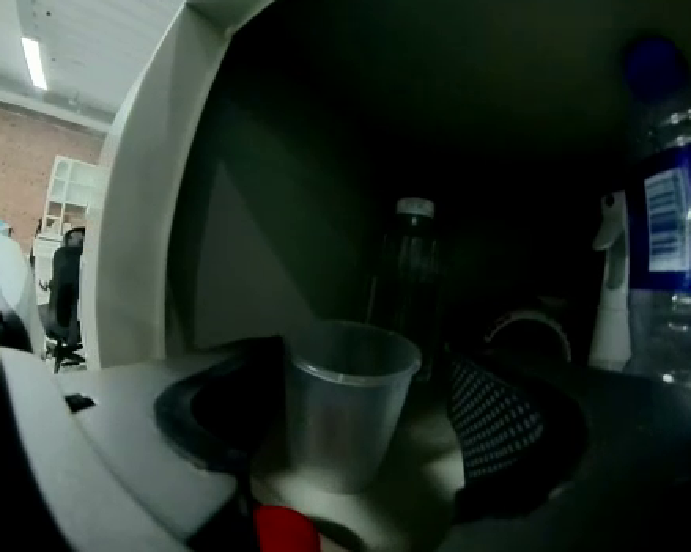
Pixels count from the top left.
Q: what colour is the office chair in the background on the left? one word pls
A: Black
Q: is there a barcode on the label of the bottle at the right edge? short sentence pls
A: Yes, there's a barcode on its label.
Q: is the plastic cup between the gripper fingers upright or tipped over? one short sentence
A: The cup is upright.
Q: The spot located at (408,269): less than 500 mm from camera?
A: Yes
